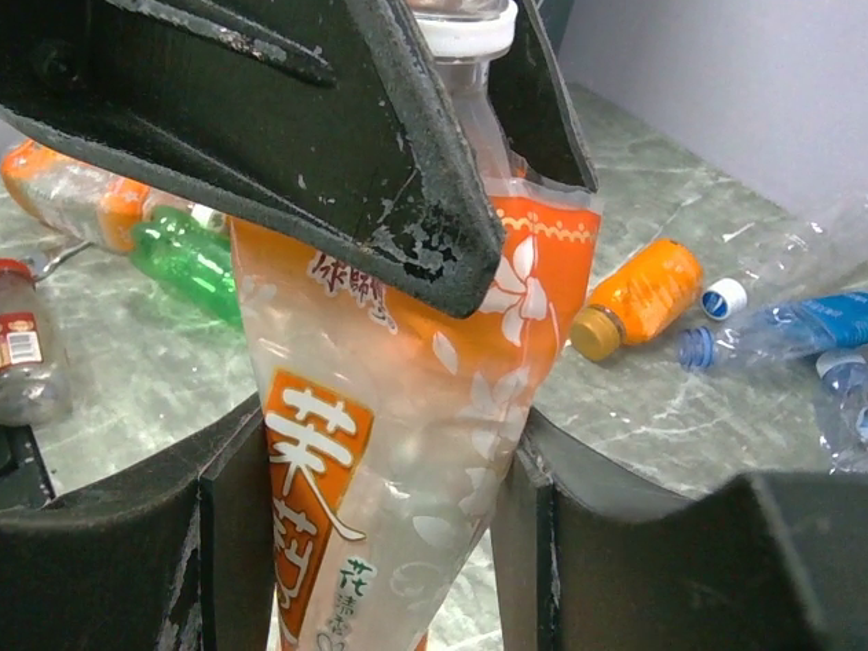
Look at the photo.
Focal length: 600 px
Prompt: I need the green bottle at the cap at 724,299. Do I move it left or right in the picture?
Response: Right.

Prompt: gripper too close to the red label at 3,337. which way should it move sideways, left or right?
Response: Right.

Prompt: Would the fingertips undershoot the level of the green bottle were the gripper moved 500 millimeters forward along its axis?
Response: No.

